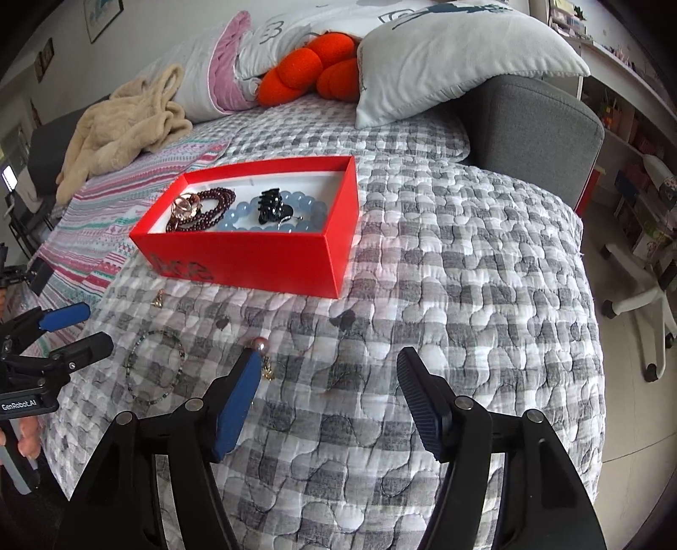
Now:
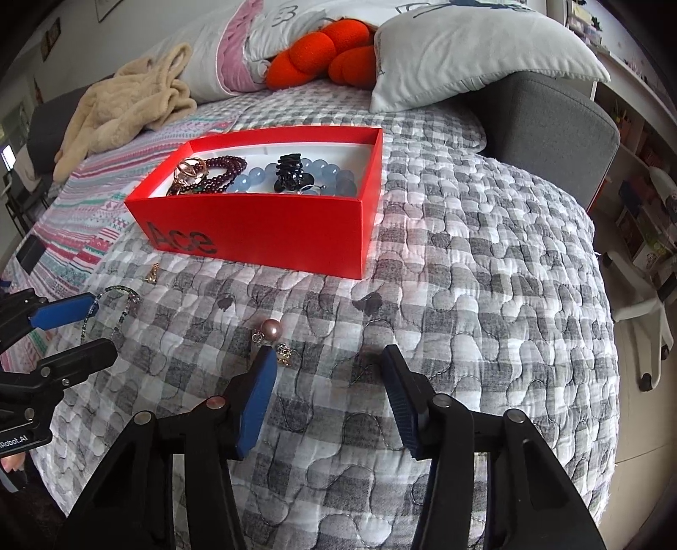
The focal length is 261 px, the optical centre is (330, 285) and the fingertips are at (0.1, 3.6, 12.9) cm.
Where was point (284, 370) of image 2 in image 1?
[271, 380]
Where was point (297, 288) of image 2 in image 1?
[282, 308]
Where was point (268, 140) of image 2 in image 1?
[253, 172]
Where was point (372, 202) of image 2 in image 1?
[351, 225]
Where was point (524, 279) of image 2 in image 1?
[495, 287]
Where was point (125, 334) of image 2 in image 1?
[137, 352]
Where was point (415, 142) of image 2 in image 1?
[396, 158]
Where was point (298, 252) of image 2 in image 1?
[282, 277]
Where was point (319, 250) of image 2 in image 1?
[299, 276]
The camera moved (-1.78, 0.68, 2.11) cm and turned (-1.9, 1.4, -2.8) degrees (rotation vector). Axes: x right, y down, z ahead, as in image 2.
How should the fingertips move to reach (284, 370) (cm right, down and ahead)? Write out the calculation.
In image 1: (271, 380)
Lens distortion: too large to triangulate
Depth by eye ≈ 12.5 cm
Right of the camera ≈ -2.3 cm
Down from the camera ≈ 4.3 cm
From the fingertips = (right, down, depth) − fingertips = (-2.3, 4.3, 12.5) − (0.1, 3.6, 12.9) = (-2.4, 0.7, -0.4) cm
Between the fingers? maybe
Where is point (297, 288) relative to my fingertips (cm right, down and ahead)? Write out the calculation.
In image 1: (282, 308)
Lens distortion: small
Corrected for the turn = (282, 308) rotated by (1.9, -1.4, 2.8) degrees = (275, 297)
Parallax in x = 275 − 297 = -22 px
Pixels from centre = 275 − 330 = -55 px
Depth = (focal length × move right − pixels from centre × move ahead) / parallax = (261 × (-1.78) − (-55) × 2.11) / (-22) = (-464.58 − (-116.05)) / (-22) = -348.53 / (-22) = 15.8 cm
Right of the camera = (x − centre x) × depth / focal length = (297 − 330) × 15.8 / 261 = -2.0 cm
Down from the camera = (y − centre y) × depth / focal length = (288 − 285) × 15.8 / 261 = 0.2 cm
From the fingertips = (right, down, depth) − fingertips = (-2.0, 0.2, 15.8) − (0.1, 3.6, 12.9) = (-2.1, -3.4, 2.9) cm
Between the fingers? no
